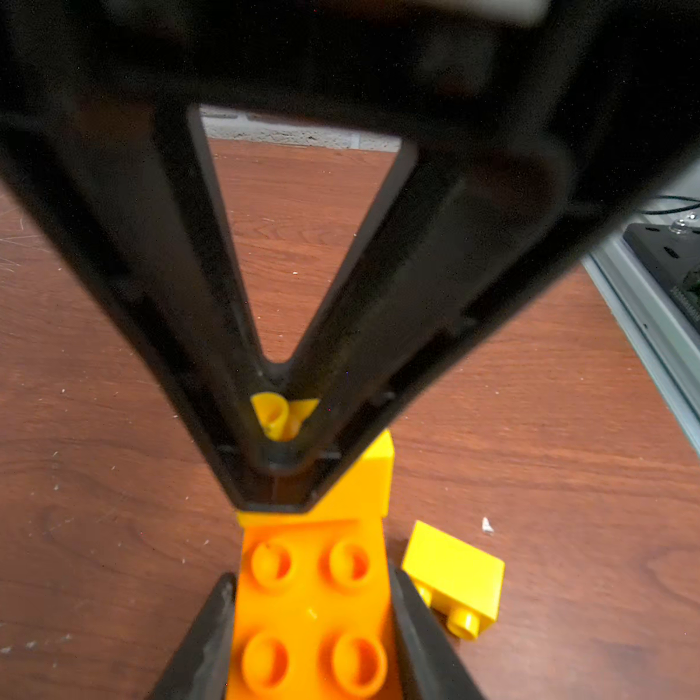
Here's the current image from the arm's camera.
[request] If the orange building block at column 314, row 625 tows the small yellow lego brick at column 454, row 572 behind it, which way is the pair heading in the image, left or right?
[reply] Left.
[request] If you widened the canvas to add room next to the small yellow lego brick at column 454, row 572 on the side away from the orange building block at column 314, row 625, which edge would you extend, right or left?
[reply] Right.
[request] With only the camera's flash as light, would the orange building block at column 314, row 625 receive less flash light than the small yellow lego brick at column 454, row 572?
[reply] No.
